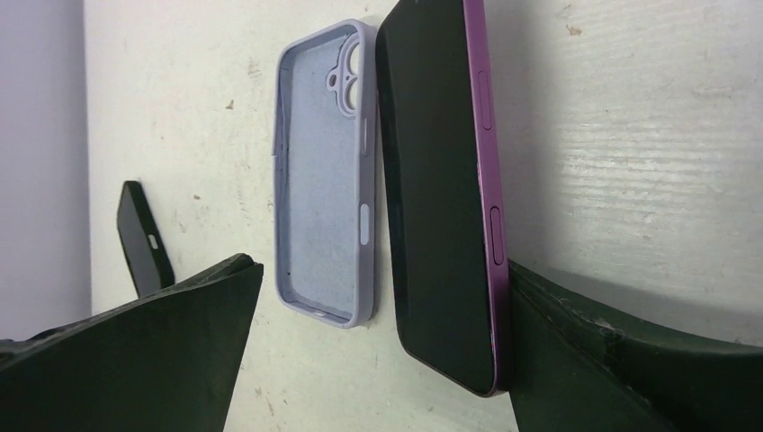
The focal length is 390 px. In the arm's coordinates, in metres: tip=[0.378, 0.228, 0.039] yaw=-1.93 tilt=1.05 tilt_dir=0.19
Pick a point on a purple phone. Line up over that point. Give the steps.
Purple phone: pixel (441, 188)
Where the gripper would land: (400, 258)
Gap right in the image: about 0.027 m
Gap up in the image: about 0.028 m
Image right, in the arm's axes = (cos(yaw), sin(yaw)) = (cos(-1.93), sin(-1.93)) = (-0.352, -0.936)
Image up, in the arm's axes = (-sin(yaw), cos(yaw)) = (0.936, -0.352)
Move = gap right * image right + gap up * image up = 0.027 * (-0.352, -0.936) + 0.028 * (0.936, -0.352) = (0.017, -0.035) m
Target = tip + move = (0.378, 0.228) + (0.017, -0.035) = (0.395, 0.193) m
Distance to move = sqrt(0.017^2 + (-0.035)^2) = 0.039 m
Lined up already (within 0.02 m)? 0.039 >= 0.02, so no
